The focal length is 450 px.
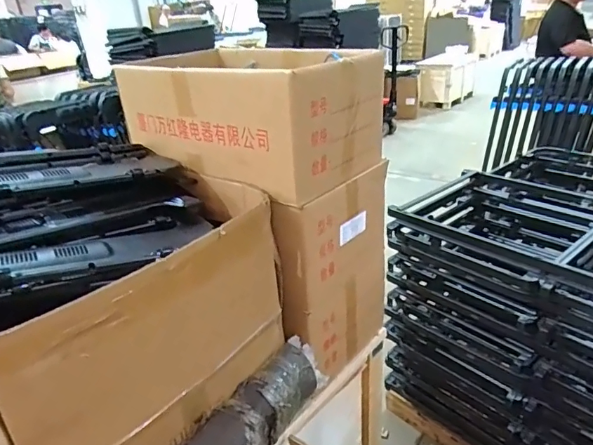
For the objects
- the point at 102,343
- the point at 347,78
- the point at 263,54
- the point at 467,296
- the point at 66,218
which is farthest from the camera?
the point at 467,296

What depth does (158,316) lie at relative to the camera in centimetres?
70.7

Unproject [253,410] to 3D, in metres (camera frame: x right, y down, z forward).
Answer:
(-0.081, 0.355, 0.857)

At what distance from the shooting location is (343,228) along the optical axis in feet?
3.349

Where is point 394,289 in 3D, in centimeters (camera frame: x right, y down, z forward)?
(35.1, 23.9, 162.3)

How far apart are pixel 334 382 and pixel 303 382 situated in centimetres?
24.1

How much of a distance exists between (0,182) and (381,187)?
2.605ft

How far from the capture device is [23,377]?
575 millimetres

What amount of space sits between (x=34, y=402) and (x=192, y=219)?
0.434 metres

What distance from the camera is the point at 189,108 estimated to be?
96.4cm

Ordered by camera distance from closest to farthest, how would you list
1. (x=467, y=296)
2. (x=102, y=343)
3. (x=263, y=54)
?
(x=102, y=343) < (x=263, y=54) < (x=467, y=296)

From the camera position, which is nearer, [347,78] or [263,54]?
[347,78]

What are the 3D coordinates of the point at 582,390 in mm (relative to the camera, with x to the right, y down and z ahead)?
(778, 457, 1234)

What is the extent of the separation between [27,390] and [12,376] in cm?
3.3

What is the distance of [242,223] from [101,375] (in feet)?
1.077

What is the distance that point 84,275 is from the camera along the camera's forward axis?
2.309ft

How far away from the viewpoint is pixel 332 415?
1348 mm

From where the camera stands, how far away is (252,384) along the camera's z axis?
35.42 inches

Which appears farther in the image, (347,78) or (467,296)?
(467,296)

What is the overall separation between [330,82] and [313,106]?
2.37 inches

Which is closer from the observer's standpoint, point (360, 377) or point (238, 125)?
point (238, 125)

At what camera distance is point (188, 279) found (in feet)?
2.407

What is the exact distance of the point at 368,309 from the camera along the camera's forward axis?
123.4cm
